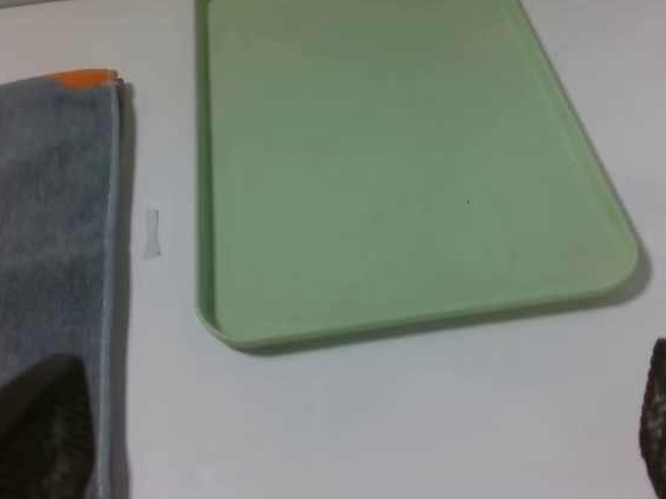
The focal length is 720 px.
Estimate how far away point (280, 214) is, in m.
0.477
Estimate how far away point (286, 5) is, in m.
0.621
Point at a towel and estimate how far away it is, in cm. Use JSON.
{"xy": [30, 250], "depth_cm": 45.8}
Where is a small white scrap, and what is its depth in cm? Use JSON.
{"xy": [151, 232], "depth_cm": 47.4}
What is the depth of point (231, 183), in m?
0.497
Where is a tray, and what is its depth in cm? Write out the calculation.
Location: (399, 142)
Edges: (197, 170), (576, 117)
Apparent size = √((576 - 197)² + (170 - 117)²) = 383 px
True size ≈ 26.6 cm
Depth = focal length · true size / apparent size = 720 · 26.6 / 383 = 50.0 cm
